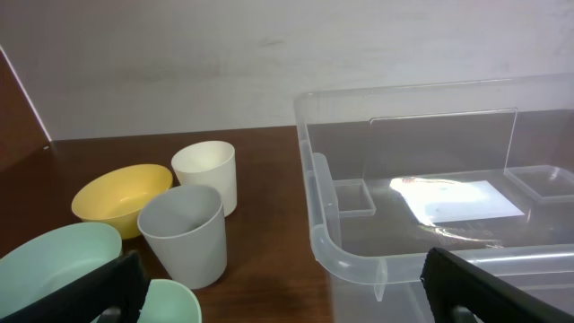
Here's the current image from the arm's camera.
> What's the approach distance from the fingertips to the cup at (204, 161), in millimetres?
268 mm along the approach axis.
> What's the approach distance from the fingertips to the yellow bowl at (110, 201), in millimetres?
264 mm along the approach axis.
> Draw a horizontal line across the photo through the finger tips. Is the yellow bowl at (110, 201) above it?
Yes.
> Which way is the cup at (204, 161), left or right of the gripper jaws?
For the cup at (204, 161), it's left.
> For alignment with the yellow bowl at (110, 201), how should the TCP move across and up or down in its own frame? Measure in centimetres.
Go 24.6 cm to the left and 15.2 cm down.
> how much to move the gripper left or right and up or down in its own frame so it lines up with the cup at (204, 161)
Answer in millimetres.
The alignment correction needed for the cup at (204, 161) in the tool frame is 109 mm to the left and 94 mm down.
